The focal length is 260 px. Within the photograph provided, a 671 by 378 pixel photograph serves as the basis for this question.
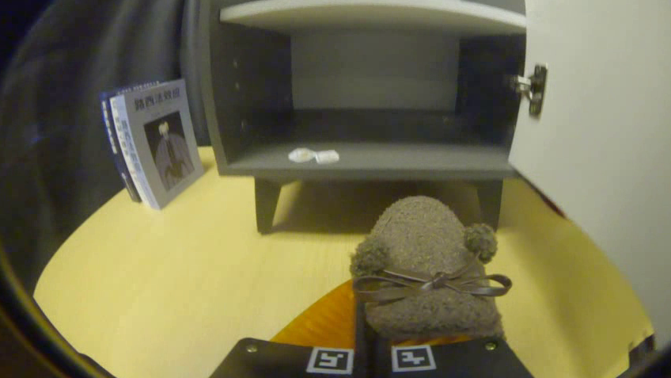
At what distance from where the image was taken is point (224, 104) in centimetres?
26.4

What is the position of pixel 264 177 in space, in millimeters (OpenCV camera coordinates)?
(-81, -15, 289)

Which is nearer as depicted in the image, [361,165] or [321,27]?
[361,165]

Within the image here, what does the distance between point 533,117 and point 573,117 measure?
0.203 ft

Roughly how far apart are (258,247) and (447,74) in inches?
20.91

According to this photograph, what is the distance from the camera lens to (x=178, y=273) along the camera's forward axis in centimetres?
28.9

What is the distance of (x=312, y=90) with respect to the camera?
1.715 feet

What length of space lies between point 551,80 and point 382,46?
0.386 meters

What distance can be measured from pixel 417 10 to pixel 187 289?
447mm

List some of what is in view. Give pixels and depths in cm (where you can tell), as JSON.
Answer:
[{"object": "metal hinge", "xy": [533, 89], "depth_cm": 18.8}, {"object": "fuzzy brown-grey slipper", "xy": [431, 263]}, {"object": "yellow wooden tabletop", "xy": [176, 280], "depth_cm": 27.7}]

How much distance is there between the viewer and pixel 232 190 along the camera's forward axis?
1.619 ft

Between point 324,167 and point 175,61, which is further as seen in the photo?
point 175,61

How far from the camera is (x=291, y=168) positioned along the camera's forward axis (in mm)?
280

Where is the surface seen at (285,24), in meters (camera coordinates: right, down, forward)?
(-0.079, -0.254, 0.283)

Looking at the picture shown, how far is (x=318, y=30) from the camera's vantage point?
395 mm

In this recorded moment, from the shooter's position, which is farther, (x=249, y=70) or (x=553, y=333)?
(x=249, y=70)

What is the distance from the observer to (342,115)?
18.98 inches

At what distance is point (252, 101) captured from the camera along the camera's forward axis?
0.328 metres
